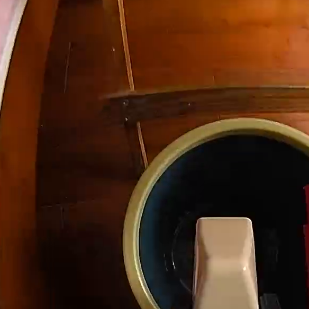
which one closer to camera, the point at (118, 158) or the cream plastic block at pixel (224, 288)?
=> The cream plastic block at pixel (224, 288).
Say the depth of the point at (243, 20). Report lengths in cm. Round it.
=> Approximately 66 cm.
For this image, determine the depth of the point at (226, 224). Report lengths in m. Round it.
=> Approximately 0.12 m.
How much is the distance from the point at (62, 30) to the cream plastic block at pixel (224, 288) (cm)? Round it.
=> Approximately 72 cm.
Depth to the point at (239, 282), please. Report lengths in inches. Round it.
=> Approximately 4 in.
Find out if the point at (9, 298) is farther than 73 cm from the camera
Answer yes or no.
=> No.
